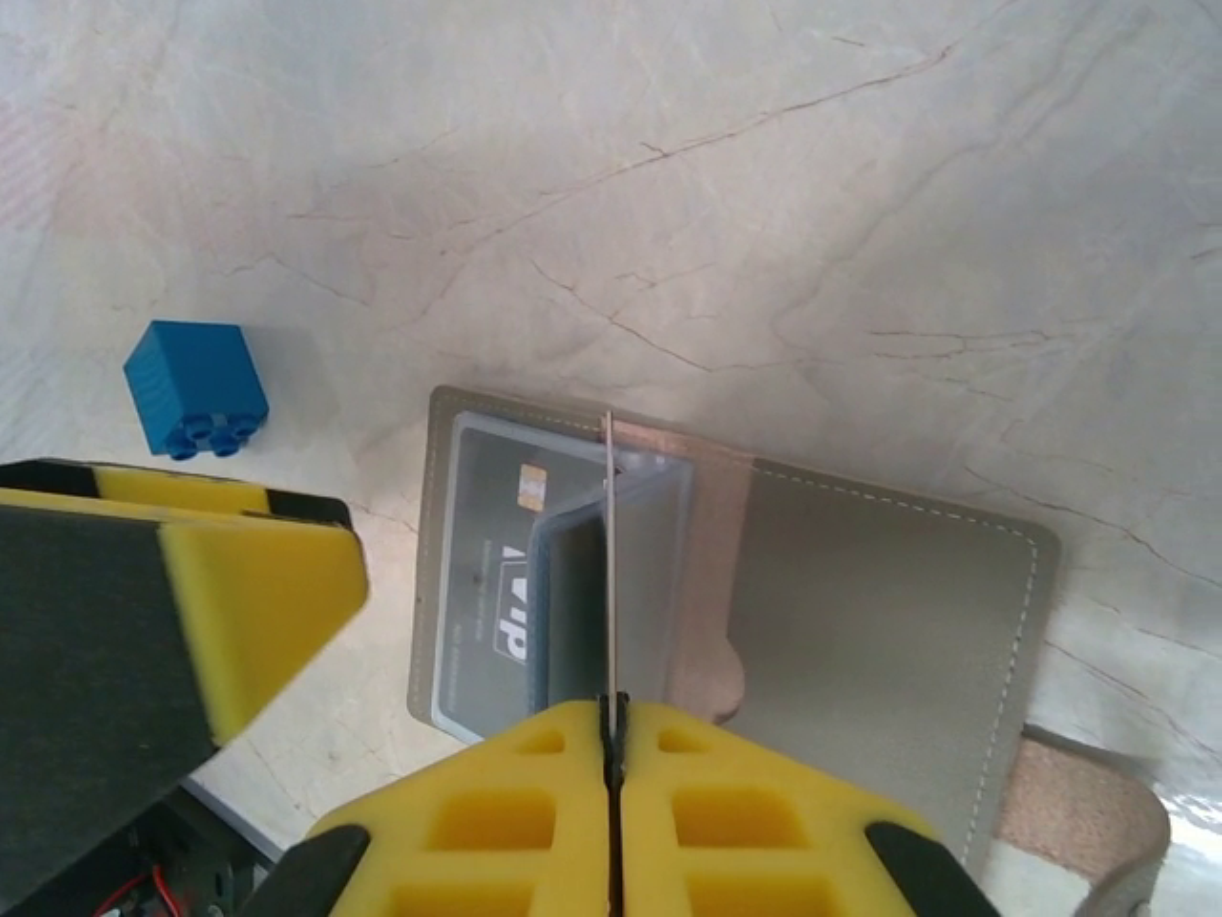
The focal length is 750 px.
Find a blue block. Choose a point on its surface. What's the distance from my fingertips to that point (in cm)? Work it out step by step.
Where the fingertips would meet: pixel (614, 744), depth ≈ 9.3 cm
Blue block: pixel (193, 381), depth ≈ 26.3 cm
Forward = object depth - fingertip depth = 26.3 - 9.3 = 17.0 cm
Right of the fingertips ≈ -14.5 cm
Down from the fingertips ≈ -6.3 cm
Straight-line distance = √(forward² + right² + down²) = √(17.0² + (-14.5)² + (-6.3)²) = 23.2 cm
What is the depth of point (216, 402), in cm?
26.6
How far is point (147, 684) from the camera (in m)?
0.109
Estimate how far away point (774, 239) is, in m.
0.159
